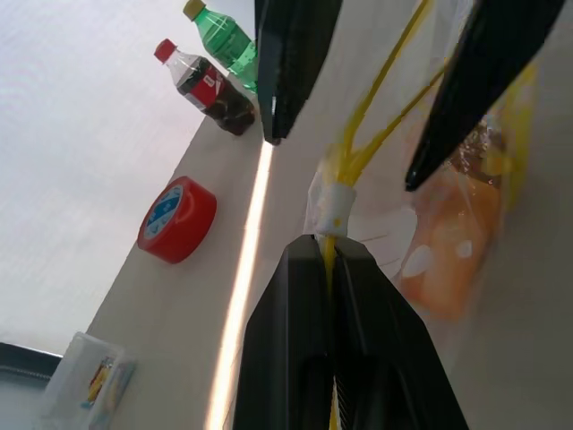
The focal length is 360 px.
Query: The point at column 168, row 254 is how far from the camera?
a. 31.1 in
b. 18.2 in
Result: b
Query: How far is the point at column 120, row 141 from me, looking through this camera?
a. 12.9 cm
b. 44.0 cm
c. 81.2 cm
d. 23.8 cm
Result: c
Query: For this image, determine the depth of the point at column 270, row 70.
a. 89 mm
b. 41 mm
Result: a
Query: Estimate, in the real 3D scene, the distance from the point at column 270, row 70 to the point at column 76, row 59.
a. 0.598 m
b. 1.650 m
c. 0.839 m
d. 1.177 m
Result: c
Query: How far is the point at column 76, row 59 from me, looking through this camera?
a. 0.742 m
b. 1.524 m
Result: a
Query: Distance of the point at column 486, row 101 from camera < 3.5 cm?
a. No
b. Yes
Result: a
